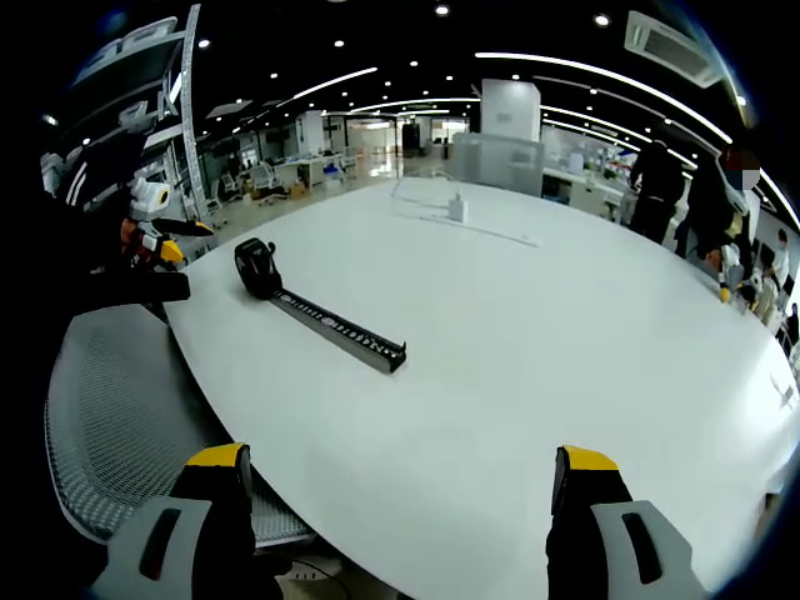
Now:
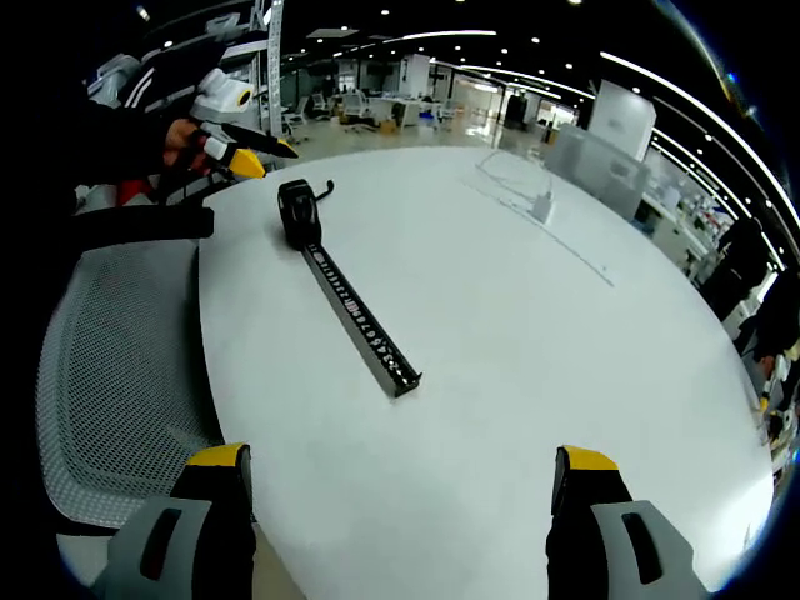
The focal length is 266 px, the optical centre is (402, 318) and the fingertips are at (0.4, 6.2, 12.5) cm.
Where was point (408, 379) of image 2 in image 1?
[396, 353]
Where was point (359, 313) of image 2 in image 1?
[336, 324]
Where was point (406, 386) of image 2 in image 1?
[397, 360]
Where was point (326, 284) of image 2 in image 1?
[300, 314]
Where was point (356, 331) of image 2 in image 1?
[339, 337]
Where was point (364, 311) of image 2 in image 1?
[340, 321]
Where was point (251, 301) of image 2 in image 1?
[237, 345]
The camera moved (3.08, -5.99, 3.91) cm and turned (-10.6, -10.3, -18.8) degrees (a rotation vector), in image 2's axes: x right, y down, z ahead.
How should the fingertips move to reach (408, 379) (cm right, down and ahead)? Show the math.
Match in image 1: (396, 353)
Lens distortion: small
Corrected for the turn = (396, 353) rotated by (10.6, 10.3, 18.8) degrees = (440, 308)
Shift in y = 308 − 379 = -71 px
Pixels from centre = 308 − 318 = -10 px
Depth = (focal length × move down − pixels from centre × move ahead) / shift = (266 × (-5.99) − (-10) × 3.91) / (-71) = (-1593.34 − (-39.1)) / (-71) = -1554.24 / (-71) = 21.9 cm
Right of the camera = (x − centre x) × depth / focal length = (408 − 402) × 21.9 / 266 = 0.5 cm
Down from the camera = (y − centre y) × depth / focal length = (379 − 318) × 21.9 / 266 = 5.0 cm
From the fingertips = (right, down, depth) − fingertips = (0.5, 5.0, 21.9) − (0.4, 6.2, 12.5) = (0.1, -1.2, 9.4) cm
Between the fingers? no
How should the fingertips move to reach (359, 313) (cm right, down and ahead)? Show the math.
Match in image 1: (336, 324)
Lens distortion: small
Corrected for the turn = (336, 324) rotated by (10.6, 10.3, 18.8) degrees = (393, 262)
Shift in y = 262 − 313 = -51 px
Pixels from centre = 262 − 318 = -56 px
Depth = (focal length × move down − pixels from centre × move ahead) / shift = (266 × (-5.99) − (-56) × 3.91) / (-51) = (-1593.34 − (-218.96)) / (-51) = -1374.38 / (-51) = 26.9 cm
Right of the camera = (x − centre x) × depth / focal length = (359 − 402) × 26.9 / 266 = -4.3 cm
Down from the camera = (y − centre y) × depth / focal length = (313 − 318) × 26.9 / 266 = -0.5 cm
From the fingertips = (right, down, depth) − fingertips = (-4.3, -0.5, 26.9) − (0.4, 6.2, 12.5) = (-4.7, -6.7, 14.4) cm
Between the fingers? no
